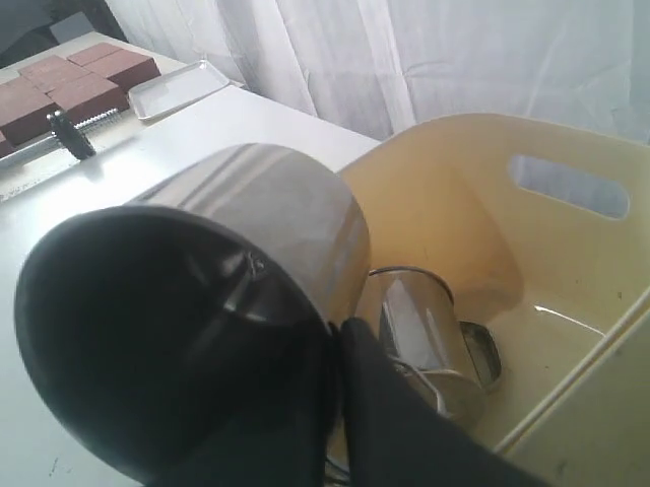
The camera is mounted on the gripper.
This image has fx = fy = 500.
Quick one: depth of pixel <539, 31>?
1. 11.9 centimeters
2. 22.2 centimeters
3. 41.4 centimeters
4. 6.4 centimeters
3
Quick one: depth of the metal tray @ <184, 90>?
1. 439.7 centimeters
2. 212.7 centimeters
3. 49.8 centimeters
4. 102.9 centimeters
4
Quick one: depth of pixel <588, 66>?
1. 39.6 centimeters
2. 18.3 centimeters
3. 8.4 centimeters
1
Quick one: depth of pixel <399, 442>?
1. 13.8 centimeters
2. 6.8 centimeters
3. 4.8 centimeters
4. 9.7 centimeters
2
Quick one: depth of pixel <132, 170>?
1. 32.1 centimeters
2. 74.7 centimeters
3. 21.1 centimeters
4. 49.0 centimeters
2
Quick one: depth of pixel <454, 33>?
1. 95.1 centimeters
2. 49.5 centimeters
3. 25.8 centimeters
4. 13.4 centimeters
2
